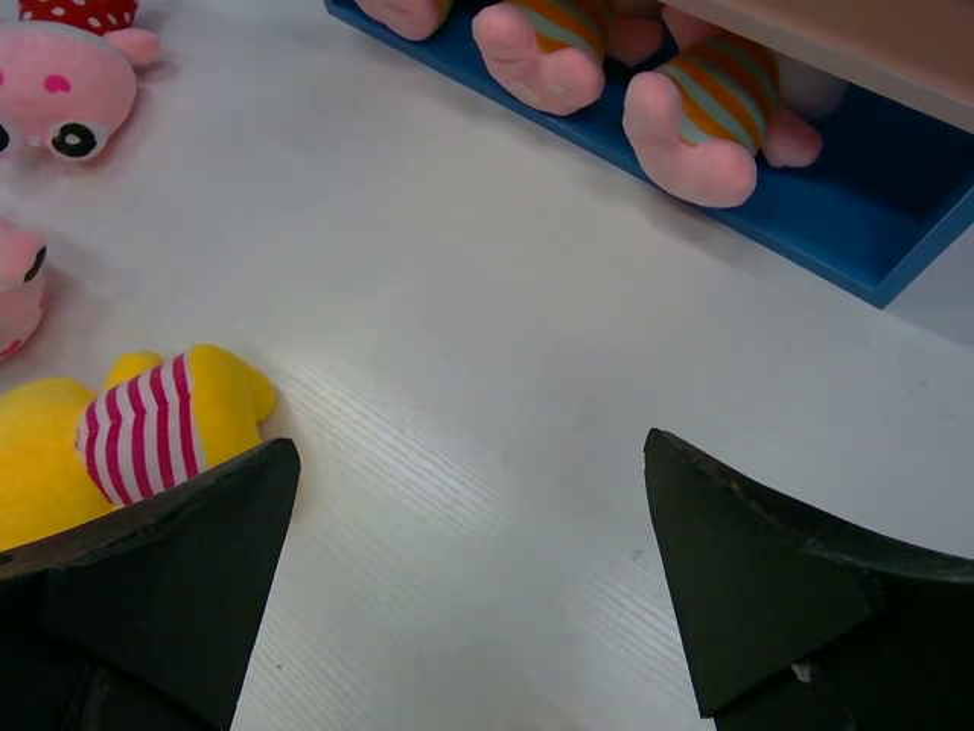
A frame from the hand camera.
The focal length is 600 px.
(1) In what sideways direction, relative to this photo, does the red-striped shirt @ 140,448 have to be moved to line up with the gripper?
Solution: right
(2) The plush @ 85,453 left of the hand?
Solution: yep
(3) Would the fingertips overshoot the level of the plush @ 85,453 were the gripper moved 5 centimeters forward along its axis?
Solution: nope
